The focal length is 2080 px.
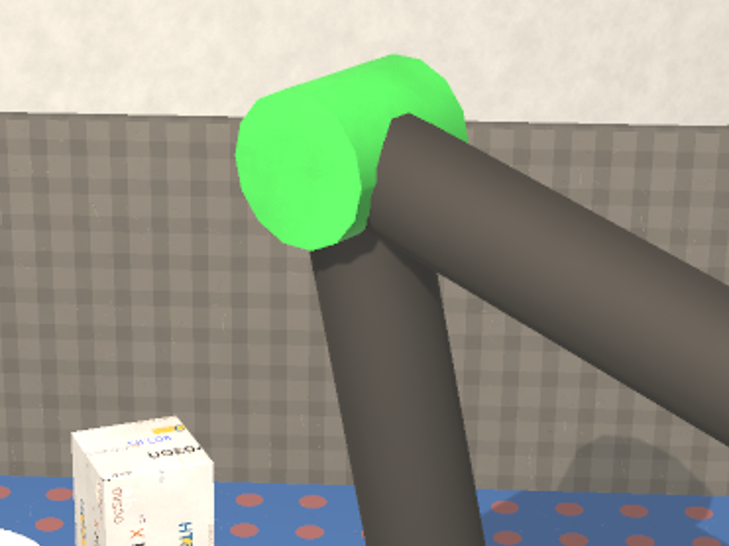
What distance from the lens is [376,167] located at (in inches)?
41.88

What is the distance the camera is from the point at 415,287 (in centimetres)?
110.4

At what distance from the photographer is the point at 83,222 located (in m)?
1.726

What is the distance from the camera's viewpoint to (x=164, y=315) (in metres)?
1.755

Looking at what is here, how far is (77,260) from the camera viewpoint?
173.8cm

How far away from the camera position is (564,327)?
100.1cm

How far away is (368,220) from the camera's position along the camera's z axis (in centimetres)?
107.6

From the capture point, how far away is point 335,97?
42.01 inches
